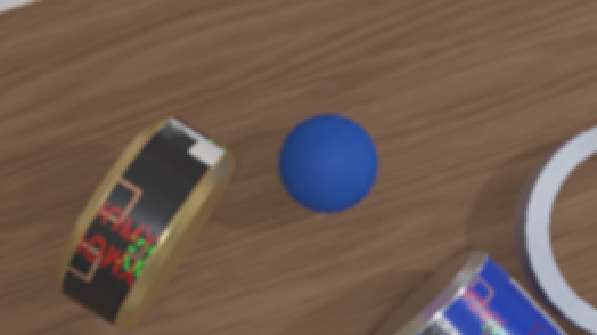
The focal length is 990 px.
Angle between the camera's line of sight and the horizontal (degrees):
86 degrees
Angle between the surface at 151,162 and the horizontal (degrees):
30 degrees
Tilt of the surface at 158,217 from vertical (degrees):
82 degrees
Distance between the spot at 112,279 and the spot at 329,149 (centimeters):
10.3 centimetres
